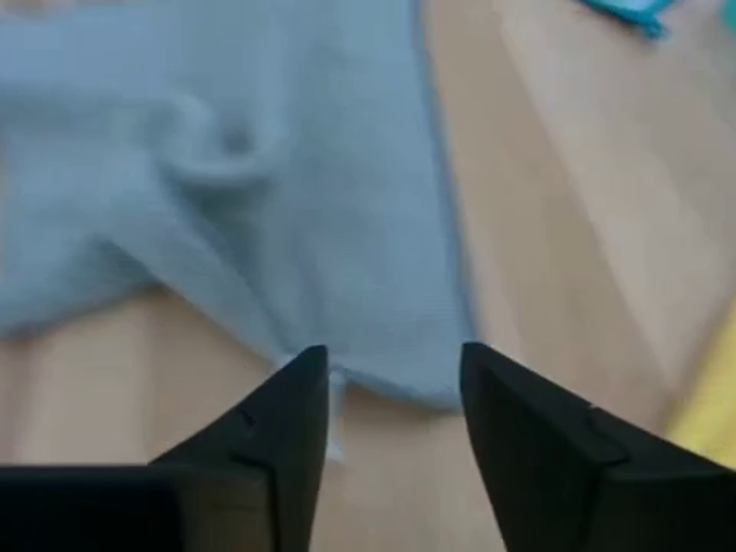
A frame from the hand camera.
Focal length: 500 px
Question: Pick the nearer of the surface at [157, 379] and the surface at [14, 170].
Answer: the surface at [157, 379]

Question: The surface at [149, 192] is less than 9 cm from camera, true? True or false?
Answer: false

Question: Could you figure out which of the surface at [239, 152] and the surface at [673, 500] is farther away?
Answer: the surface at [239, 152]

